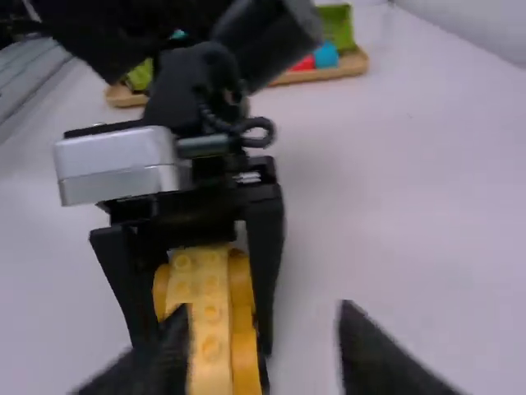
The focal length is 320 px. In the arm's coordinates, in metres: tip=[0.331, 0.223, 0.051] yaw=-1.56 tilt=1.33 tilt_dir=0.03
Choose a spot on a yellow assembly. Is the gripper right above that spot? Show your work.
Yellow assembly: pixel (209, 322)
Going straight down, the gripper lands: below the picture
Gap right in the picture ≈ -0.031 m
Gap up in the picture ≈ 0.030 m
Picture right, in the arm's axes = (cos(yaw), sin(yaw)) = (cos(-1.56), sin(-1.56)) = (0.011, -1.000)
Picture up, in the arm's axes = (-sin(yaw), cos(yaw)) = (1.000, 0.011)
Move = gap right × picture right + gap up × picture up = -0.031 × (0.011, -1.000) + 0.030 × (1.000, 0.011) = (0.030, 0.031) m
New position = tip + move = (0.331, 0.223) + (0.030, 0.031) = (0.361, 0.254) m
Length of the move = √(0.030² + 0.031²) = 0.043 m
Lined up (within 0.02 m)? 0.043 ≥ 0.02, so no
